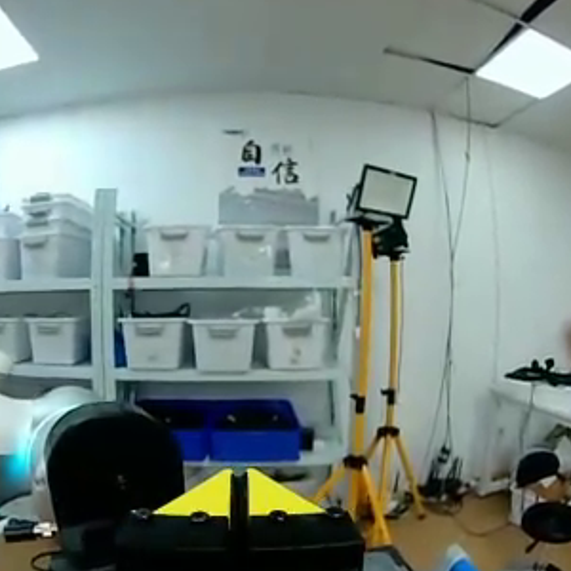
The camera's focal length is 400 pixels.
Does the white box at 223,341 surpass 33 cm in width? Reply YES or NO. NO
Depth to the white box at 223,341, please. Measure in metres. approx. 1.715 m
